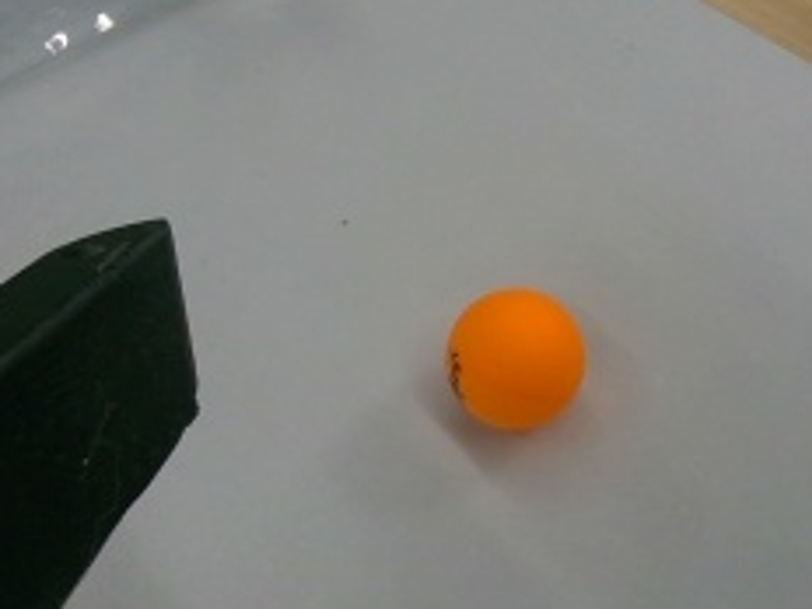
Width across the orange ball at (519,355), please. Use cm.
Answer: 3.6 centimetres
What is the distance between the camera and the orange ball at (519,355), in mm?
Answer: 204 millimetres
